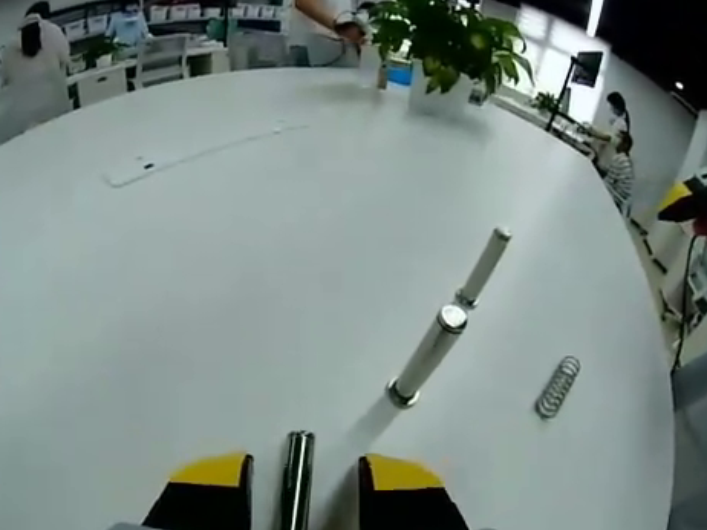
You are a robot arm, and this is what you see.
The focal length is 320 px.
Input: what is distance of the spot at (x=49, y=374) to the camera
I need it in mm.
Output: That's 104 millimetres.
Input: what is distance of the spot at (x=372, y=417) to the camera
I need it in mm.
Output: That's 135 millimetres.
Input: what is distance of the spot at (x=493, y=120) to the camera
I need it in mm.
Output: That's 969 millimetres.
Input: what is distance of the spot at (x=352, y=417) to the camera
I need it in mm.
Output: That's 133 millimetres.
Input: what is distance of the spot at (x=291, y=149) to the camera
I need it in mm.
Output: That's 351 millimetres.
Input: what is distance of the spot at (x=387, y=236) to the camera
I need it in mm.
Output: That's 247 millimetres.
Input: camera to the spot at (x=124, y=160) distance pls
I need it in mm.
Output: That's 290 millimetres.
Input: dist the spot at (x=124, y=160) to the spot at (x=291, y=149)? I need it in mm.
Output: I get 196 millimetres.
